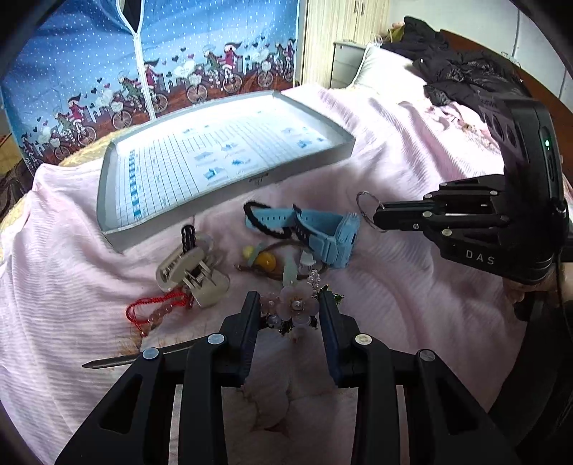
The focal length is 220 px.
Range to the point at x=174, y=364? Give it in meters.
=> 0.064 metres
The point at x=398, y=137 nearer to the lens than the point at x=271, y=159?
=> No
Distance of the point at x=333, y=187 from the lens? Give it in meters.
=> 0.255 metres
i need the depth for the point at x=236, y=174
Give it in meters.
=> 0.262 metres
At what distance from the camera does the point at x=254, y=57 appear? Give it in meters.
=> 0.751 metres
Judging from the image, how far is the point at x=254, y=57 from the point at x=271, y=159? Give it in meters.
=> 0.890 metres
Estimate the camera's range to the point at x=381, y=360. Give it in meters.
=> 0.064 metres
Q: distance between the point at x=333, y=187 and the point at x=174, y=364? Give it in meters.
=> 0.241 metres
